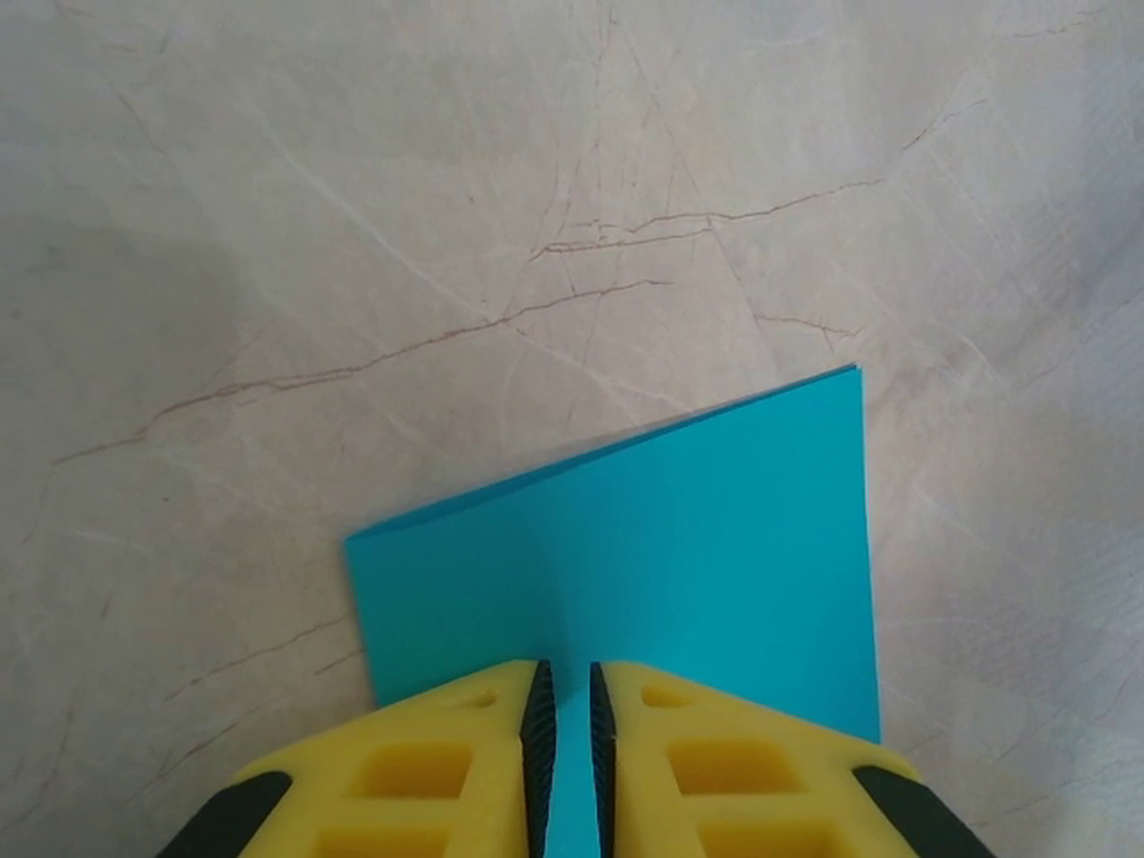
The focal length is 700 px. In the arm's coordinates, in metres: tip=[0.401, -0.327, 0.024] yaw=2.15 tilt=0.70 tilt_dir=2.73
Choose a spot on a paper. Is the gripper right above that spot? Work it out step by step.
Paper: pixel (680, 537)
Where the gripper would land: (555, 688)
Offset right in the picture ≈ 0.021 m
Offset up in the picture ≈ 0.018 m
Picture right, in the arm's axes = (cos(yaw), sin(yaw)) = (cos(2.15), sin(2.15)) = (-0.547, 0.837)
Picture up, in the arm's axes = (-sin(yaw), cos(yaw)) = (-0.837, -0.547)
Move = offset right × picture right + offset up × picture up = 0.021 × (-0.547, 0.837) + 0.018 × (-0.837, -0.547) = (-0.027, 0.008) m
Goal = tip + move = (0.401, -0.327) + (-0.027, 0.008) = (0.374, -0.319) m
Length of the move = √((-0.027)² + 0.008²) = 0.028 m
Lined up (within 0.02 m)? 0.028 ≥ 0.02, so no
